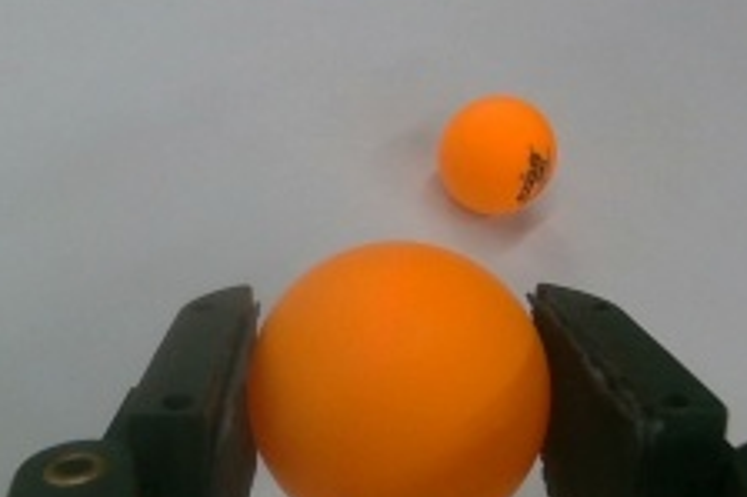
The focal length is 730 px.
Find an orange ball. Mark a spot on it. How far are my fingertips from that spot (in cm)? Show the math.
Where the fingertips would meet: pixel (385, 348), depth ≈ 11.4 cm
Orange ball: pixel (395, 391), depth ≈ 7.1 cm
Forward = object depth − fingertip depth = 7.1 − 11.4 = -4.3 cm
Right of the fingertips ≈ -0.3 cm
Down from the fingertips ≈ 0.1 cm
Distance = √(forward² + right² + down²) = √((-4.3)² + (-0.3)² + 0.1²) = 4.3 cm
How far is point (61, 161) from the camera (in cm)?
23.9
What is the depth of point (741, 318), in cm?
26.0
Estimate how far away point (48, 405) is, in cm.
19.5
